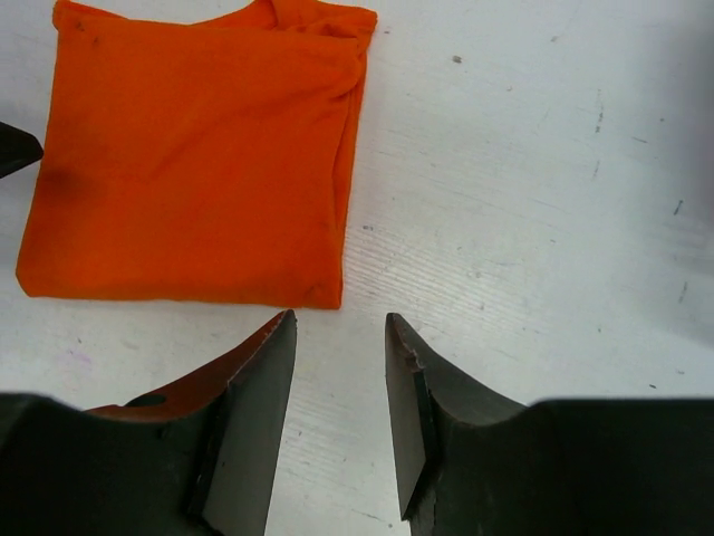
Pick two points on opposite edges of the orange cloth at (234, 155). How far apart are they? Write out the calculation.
Actual span ≈ 20.9 cm
Edge pixels: (47, 132), (350, 170)
Span in pixels = √((350 − 47)² + (170 − 132)²) = 305 px
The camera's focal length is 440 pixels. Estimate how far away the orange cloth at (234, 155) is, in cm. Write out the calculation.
Depth = focal length × actual span / span in pixels = 440 × 20.9 / 305 = 30.2 cm
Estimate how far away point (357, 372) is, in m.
0.30
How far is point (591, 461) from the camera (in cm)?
3.2
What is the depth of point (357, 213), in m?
0.31
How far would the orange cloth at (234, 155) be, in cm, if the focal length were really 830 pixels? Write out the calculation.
Depth = focal length × actual span / span in pixels = 830 × 20.9 / 305 = 56.9 cm
